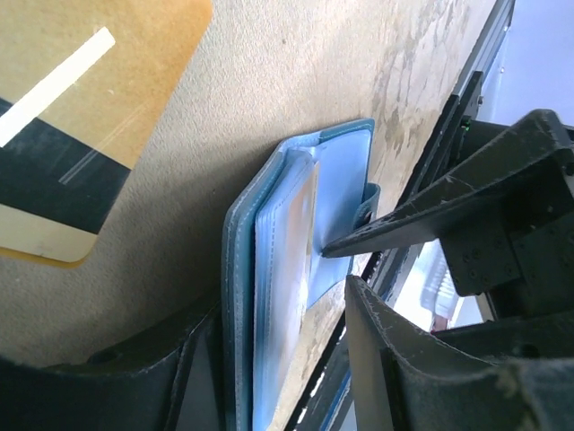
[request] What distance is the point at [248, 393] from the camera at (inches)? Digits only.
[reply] 5.0
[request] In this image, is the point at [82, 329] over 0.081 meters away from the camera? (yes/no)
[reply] Yes
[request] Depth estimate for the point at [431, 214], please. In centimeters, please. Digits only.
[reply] 18.2
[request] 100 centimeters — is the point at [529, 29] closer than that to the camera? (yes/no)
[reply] Yes
